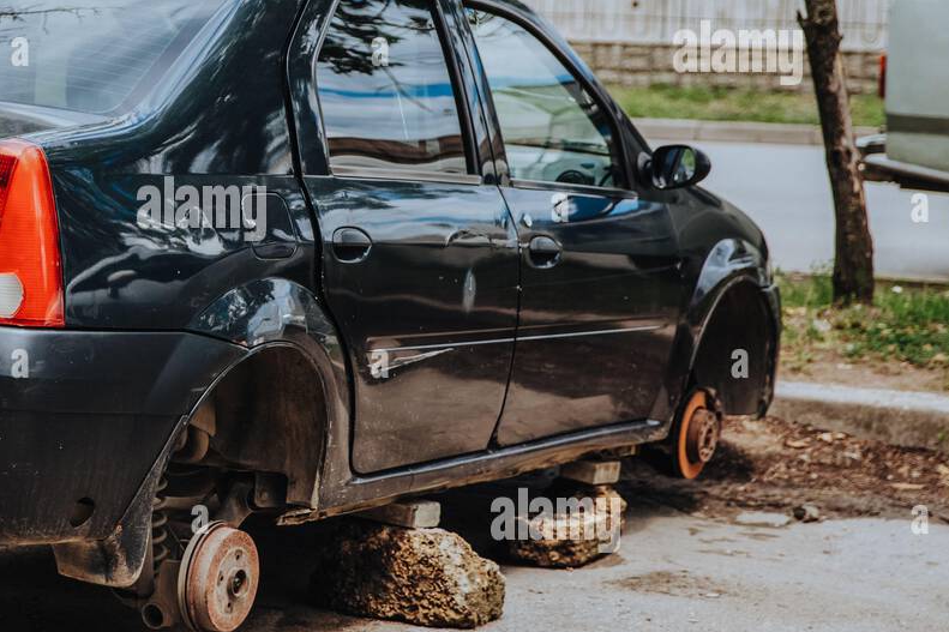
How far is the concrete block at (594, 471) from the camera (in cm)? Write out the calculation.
Edges: (559, 475), (620, 472)
Physical span ~ 19.1 cm
Span in pixels = sqrt((620 - 559)**2 + (475 - 472)**2) = 61 px
Focal length ~ 1880 px
Depth = focal length * physical span / span in pixels = 1880 * 19.1 / 61 = 588.7 cm
